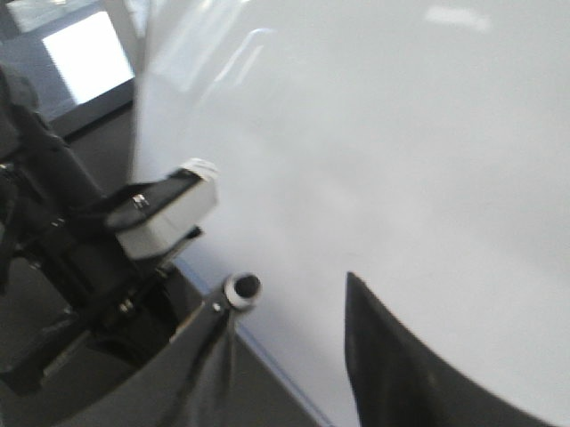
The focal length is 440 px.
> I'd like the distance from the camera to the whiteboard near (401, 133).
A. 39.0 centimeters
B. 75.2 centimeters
A
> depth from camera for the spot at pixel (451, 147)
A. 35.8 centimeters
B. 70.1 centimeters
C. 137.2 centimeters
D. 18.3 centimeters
A
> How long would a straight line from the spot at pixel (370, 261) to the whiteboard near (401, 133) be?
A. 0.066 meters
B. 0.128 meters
B
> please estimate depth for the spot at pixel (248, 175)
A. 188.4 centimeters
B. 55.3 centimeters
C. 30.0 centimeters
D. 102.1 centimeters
B
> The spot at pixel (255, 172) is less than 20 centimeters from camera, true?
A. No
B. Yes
A
